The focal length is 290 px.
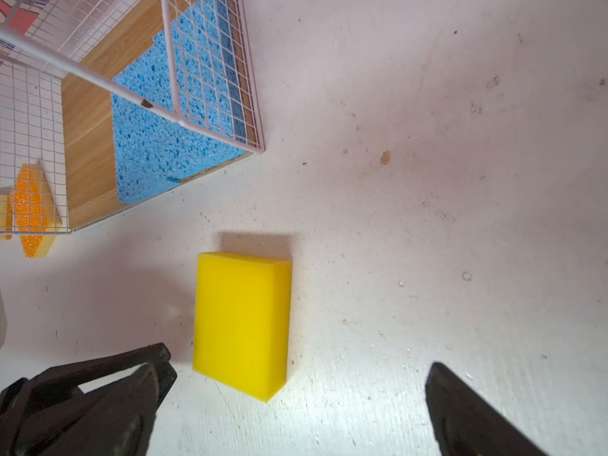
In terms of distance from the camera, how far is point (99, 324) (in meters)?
0.325

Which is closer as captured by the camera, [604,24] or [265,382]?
[604,24]

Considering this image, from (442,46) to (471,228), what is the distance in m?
0.098

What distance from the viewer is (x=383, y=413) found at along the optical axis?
0.180m

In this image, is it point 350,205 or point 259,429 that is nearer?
point 350,205

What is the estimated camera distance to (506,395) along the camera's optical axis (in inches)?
6.02

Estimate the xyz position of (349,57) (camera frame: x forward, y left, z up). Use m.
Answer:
(0.189, -0.030, 0.107)

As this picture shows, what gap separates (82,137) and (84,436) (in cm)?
36.8

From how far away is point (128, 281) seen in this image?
11.78 inches

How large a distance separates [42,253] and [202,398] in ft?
1.100

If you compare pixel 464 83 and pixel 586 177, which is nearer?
pixel 586 177

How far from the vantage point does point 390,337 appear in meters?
0.178

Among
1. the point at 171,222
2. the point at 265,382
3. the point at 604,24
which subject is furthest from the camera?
the point at 171,222

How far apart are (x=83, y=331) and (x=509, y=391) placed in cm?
42.2

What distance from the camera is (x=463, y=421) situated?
0.080 meters

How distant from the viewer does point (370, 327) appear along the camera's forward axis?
7.23 inches

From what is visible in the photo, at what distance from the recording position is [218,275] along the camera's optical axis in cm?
20.5

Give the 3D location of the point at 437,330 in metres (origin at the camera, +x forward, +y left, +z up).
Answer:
(0.167, -0.074, -0.053)

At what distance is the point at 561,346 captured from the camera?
0.144 m

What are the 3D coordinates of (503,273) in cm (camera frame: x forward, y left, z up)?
(15.3, -10.1, -2.1)

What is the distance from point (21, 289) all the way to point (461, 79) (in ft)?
2.059

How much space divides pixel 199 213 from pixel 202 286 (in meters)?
0.069

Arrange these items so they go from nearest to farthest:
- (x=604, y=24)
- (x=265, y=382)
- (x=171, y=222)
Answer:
1. (x=604, y=24)
2. (x=265, y=382)
3. (x=171, y=222)
